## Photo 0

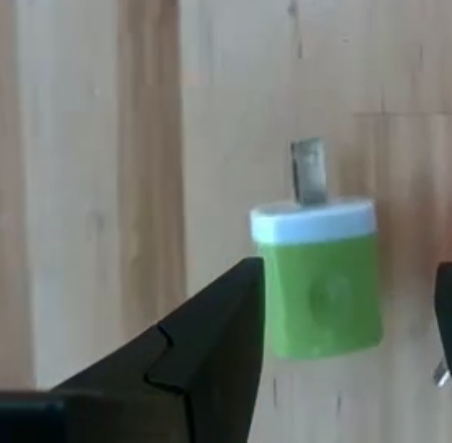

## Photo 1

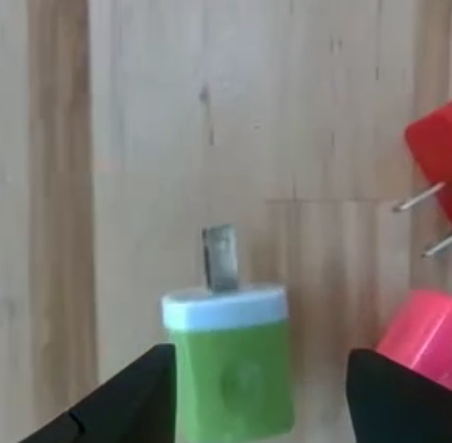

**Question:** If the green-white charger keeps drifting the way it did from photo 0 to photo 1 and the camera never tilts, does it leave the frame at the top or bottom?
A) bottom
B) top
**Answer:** A)

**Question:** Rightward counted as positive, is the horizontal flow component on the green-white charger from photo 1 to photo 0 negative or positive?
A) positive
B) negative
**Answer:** A)

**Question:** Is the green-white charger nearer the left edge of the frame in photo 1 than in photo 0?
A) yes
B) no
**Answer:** A)

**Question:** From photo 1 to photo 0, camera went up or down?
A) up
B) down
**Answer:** B)

